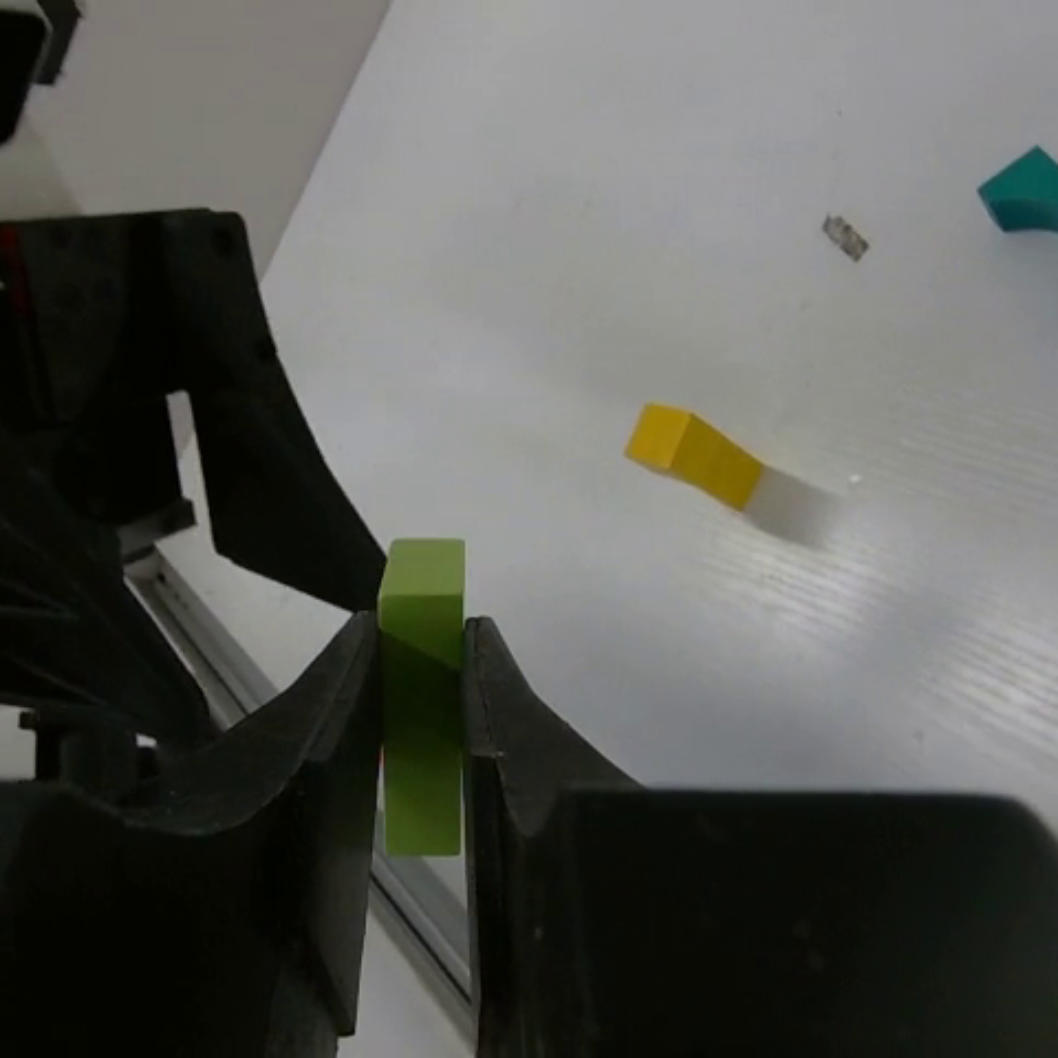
Compared with the lime-green block @ (422,589), which side edge of the frame is the narrow yellow block @ (671,441) farther from, right or left?
=> Left
From the camera's view, which of right or left makes the statement 'the narrow yellow block @ (671,441) lies to the ___ of the lime-green block @ (422,589)' true?
=> Right
